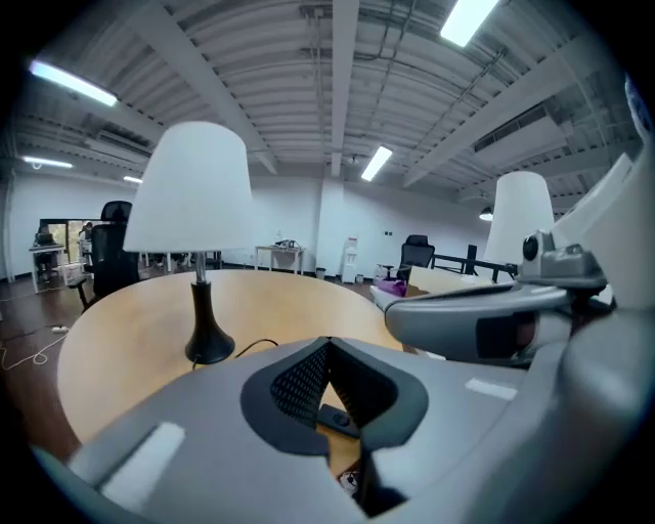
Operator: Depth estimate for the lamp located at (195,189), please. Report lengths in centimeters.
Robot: 13.4 centimeters
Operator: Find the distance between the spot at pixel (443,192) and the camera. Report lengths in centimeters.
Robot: 377.2 centimeters
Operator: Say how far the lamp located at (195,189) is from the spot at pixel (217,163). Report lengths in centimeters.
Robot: 4.7 centimeters
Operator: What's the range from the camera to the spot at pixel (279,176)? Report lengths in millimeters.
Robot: 3776 millimeters
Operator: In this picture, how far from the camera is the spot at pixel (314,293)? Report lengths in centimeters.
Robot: 66.3 centimeters
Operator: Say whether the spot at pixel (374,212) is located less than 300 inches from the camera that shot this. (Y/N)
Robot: Y
